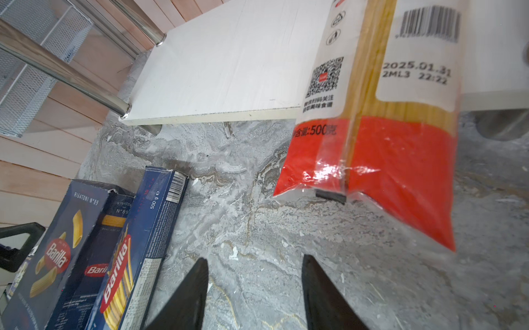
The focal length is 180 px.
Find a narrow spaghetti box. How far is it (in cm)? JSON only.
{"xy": [125, 291], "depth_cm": 21.6}
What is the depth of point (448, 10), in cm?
9.8
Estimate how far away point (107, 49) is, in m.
0.623
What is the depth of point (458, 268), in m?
0.125
